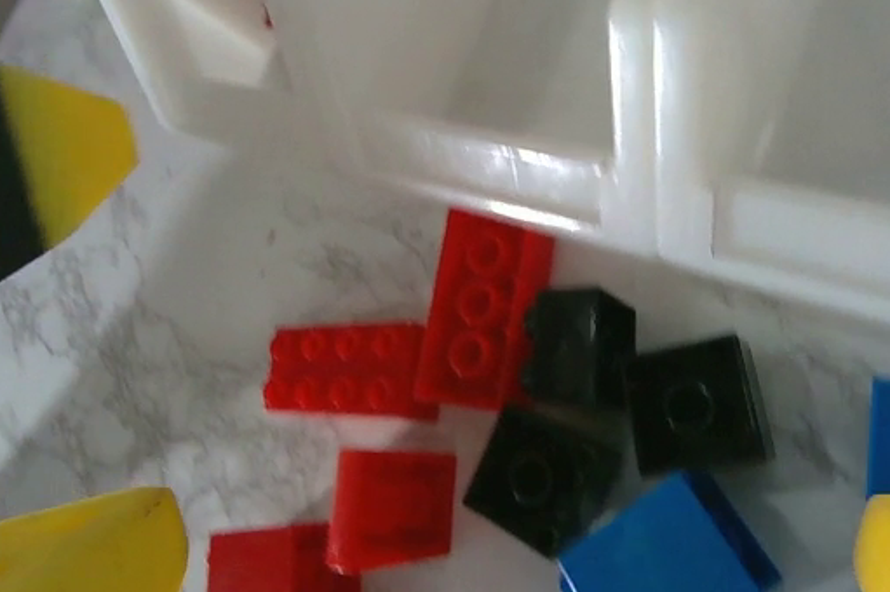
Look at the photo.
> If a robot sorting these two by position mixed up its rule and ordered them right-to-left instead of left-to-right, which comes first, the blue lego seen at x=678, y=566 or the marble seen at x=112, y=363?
the blue lego
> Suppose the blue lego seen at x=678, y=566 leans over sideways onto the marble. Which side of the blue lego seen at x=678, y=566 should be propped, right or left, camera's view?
left
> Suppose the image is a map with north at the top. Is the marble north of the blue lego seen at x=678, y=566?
yes
